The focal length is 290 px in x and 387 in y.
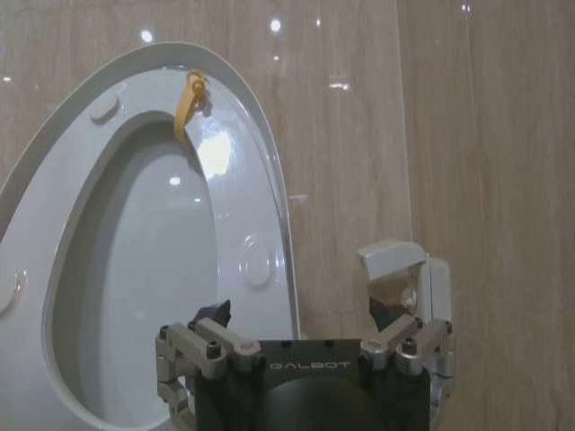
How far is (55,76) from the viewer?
0.690 meters

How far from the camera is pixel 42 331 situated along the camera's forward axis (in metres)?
0.318

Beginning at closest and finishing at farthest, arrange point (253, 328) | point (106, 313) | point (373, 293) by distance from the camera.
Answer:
point (253, 328) → point (106, 313) → point (373, 293)

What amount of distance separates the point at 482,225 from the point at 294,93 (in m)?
0.427

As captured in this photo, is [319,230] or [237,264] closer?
[237,264]

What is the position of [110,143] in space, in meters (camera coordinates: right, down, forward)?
(-0.240, -0.076, 0.390)

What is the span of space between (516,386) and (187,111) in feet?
1.882

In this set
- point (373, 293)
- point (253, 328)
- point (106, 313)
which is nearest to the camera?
point (253, 328)

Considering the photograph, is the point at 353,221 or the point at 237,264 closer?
the point at 237,264

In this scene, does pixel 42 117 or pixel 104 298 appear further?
pixel 42 117

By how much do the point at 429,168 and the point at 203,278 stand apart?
1.651 feet

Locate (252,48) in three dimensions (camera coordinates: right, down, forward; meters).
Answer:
(-0.089, -0.299, 0.682)

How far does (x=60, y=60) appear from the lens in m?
0.693

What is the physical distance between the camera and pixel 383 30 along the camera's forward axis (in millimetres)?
675

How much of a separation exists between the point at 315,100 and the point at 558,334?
1.688ft

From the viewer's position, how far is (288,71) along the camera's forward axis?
67.3cm

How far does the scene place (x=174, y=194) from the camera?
15.64 inches

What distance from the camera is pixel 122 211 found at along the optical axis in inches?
15.49

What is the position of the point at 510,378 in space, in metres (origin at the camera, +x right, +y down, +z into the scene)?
(0.349, 0.189, 0.458)

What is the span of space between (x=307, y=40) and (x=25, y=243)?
591 mm

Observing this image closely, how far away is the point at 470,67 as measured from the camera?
0.525 m

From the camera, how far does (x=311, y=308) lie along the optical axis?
61.6 cm

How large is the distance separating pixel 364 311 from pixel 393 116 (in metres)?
0.328
